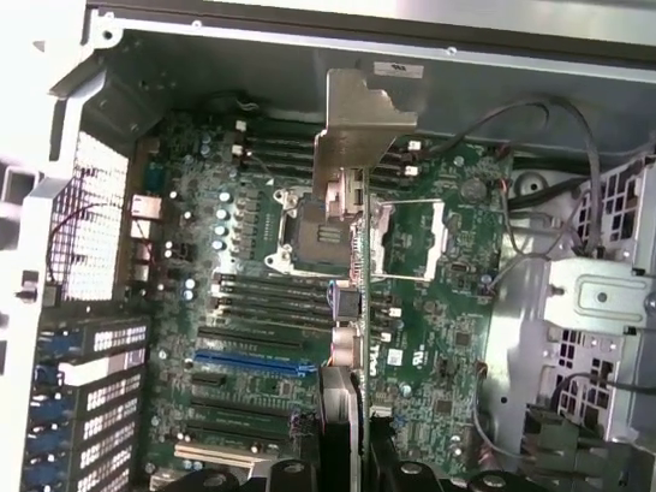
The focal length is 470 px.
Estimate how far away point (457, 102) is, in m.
0.321
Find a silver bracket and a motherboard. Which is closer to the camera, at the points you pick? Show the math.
Silver bracket: at (595, 295), depth ≈ 30.9 cm
Motherboard: at (250, 259), depth ≈ 40.2 cm
Comparison: 30.9 < 40.2
Closer: silver bracket
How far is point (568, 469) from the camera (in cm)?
32.0
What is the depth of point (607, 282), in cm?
30.9
